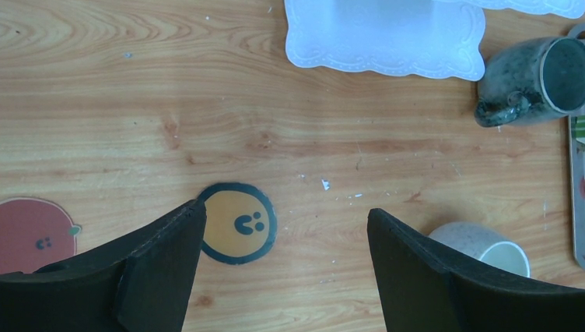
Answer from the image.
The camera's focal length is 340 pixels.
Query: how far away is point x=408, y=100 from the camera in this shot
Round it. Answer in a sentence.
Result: In this image, the depth of point x=408, y=100 is roughly 40 centimetres.
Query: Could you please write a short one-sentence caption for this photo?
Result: A robot's dark gripper hovers over a wooden surface with round flat discs, cups and a white scalloped tray.
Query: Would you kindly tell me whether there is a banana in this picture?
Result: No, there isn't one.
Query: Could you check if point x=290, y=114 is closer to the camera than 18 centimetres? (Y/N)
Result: N
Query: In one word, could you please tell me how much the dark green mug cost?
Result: Unknown
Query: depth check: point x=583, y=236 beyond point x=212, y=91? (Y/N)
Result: Y
